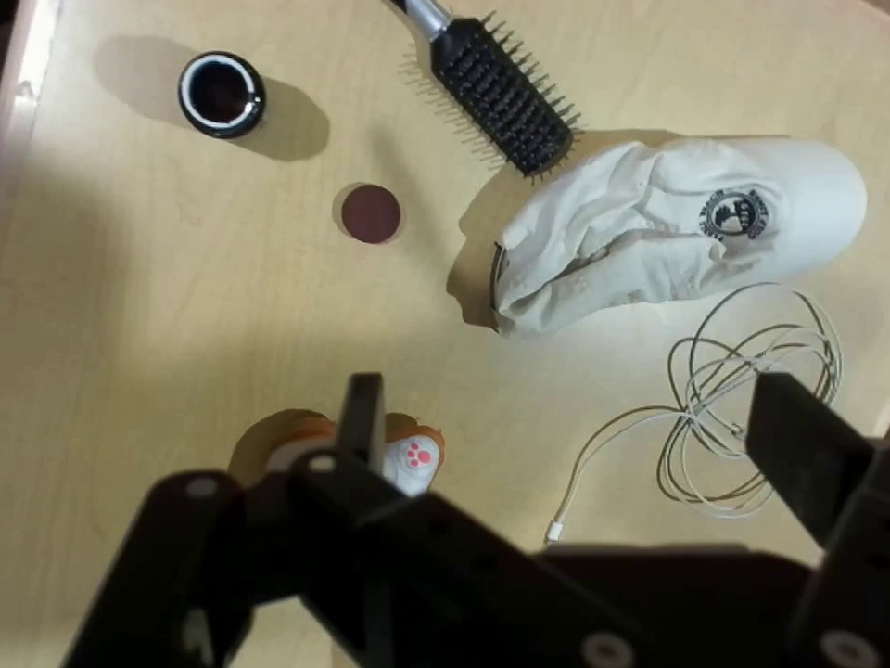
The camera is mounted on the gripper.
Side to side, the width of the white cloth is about 12.2 cm.
